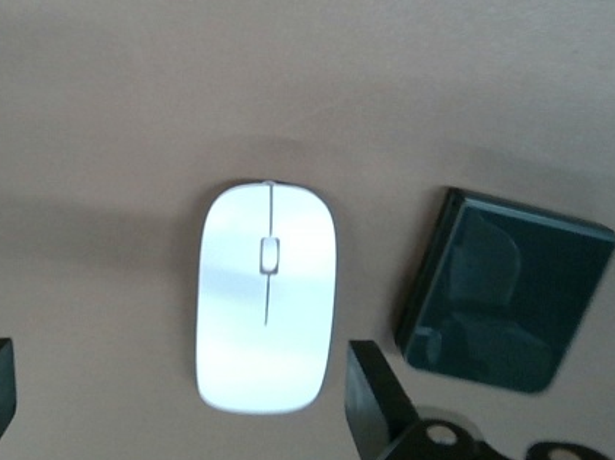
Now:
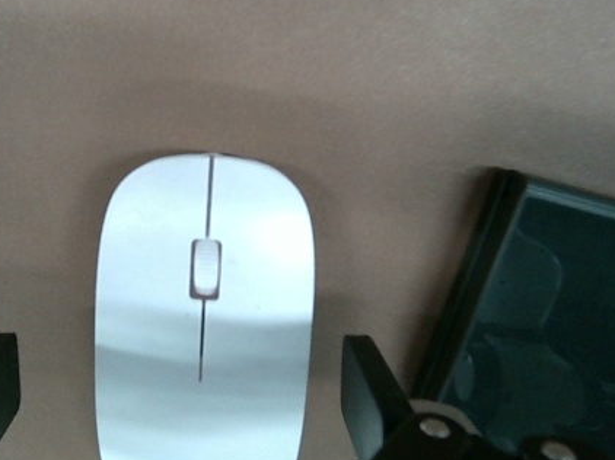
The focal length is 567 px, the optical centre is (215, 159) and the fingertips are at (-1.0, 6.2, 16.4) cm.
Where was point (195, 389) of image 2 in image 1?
[262, 329]
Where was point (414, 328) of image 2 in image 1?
[396, 290]
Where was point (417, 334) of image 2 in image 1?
[398, 293]
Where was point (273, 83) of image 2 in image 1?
[306, 135]
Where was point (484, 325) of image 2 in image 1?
[451, 301]
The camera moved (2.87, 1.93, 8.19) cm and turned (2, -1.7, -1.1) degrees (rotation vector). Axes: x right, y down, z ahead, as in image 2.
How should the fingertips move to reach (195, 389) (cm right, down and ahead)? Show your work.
Match in image 1: (262, 329)
Lens distortion: small
With the camera's turn undone = (262, 329) rotated by (-2, 1.7, 1.1) degrees = (276, 352)
Disparity in x = 276 - 195 = 81 px
Pixels from centre = 276 - 215 = 61 px
Depth = (focal length * move right - pixels from centre * move ahead) / disparity = (567 * 2.87 - 61 * 8.19) / 81 = (1627.29 - 499.59) / 81 = 1127.7 / 81 = 13.9 cm
Right of the camera = (x - centre x) * depth / focal length = (195 - 215) * 13.9 / 567 = -0.5 cm
Down from the camera = (y - centre y) * depth / focal length = (389 - 159) * 13.9 / 567 = 5.6 cm
Offset = (right, down, depth) - fingertips = (-0.5, 5.6, 13.9) - (-1.0, 6.2, 16.4) = (0.5, -0.6, -2.5) cm
Would the fingertips close on that exact spot? yes
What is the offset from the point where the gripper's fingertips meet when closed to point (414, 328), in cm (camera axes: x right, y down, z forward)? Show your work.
Match in image 1: (396, 290)
Lens distortion: small, but the shift is too small to rely on once the turn is undone
Depth by eye: about 16.1 cm
Right of the camera = (x - centre x) * depth / focal length = (414 - 215) * 16.1 / 567 = 5.7 cm
Down from the camera = (y - centre y) * depth / focal length = (328 - 159) * 16.1 / 567 = 4.8 cm
Offset = (right, down, depth) - fingertips = (5.7, 4.8, 16.1) - (-1.0, 6.2, 16.4) = (6.7, -1.4, -0.3) cm
Would the fingertips close on that exact spot? no
